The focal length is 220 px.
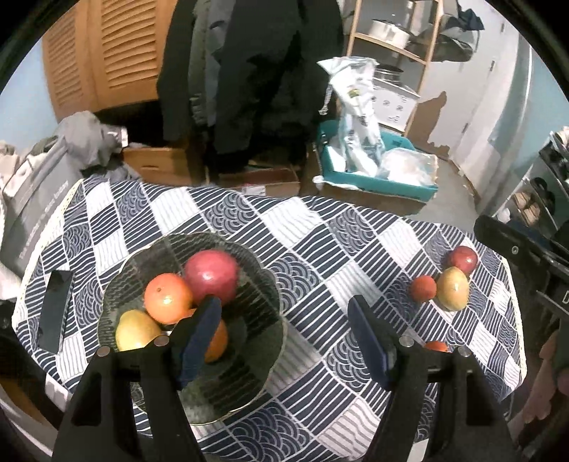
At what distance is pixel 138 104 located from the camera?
0.606 metres

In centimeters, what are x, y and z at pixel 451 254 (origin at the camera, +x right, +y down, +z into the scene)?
(32.7, 3.0, 32.9)

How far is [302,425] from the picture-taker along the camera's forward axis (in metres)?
0.177

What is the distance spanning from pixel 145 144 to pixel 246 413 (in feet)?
3.136

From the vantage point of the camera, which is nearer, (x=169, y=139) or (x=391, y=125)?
(x=169, y=139)

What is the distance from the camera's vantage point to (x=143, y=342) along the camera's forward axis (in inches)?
7.37

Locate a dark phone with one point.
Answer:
(55,316)

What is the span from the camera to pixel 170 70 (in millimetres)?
386

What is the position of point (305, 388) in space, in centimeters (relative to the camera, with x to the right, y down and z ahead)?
(2.6, 17.2, 20.7)

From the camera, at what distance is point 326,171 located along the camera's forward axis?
51.9 centimetres

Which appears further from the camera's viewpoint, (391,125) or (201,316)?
(391,125)

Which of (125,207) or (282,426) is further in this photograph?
(125,207)

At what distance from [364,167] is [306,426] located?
57.5 centimetres

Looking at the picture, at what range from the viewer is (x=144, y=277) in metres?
0.284

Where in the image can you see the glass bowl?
(249,376)

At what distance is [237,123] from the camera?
0.484m

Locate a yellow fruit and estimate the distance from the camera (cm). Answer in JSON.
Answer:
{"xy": [135, 332], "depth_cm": 19.1}

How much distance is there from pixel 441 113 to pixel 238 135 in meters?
1.671

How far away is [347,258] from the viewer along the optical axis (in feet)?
1.088

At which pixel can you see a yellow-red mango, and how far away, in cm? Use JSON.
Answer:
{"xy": [453, 288], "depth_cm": 27.5}

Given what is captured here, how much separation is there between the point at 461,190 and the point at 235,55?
175.3 cm
